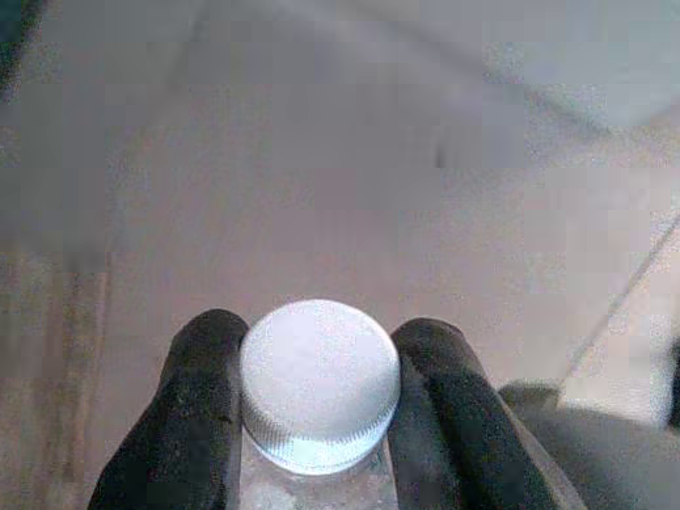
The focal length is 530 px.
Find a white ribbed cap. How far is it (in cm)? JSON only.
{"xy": [320, 366], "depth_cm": 8.5}
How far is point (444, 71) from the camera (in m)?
0.590
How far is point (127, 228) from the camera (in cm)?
67.5
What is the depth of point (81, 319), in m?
0.693
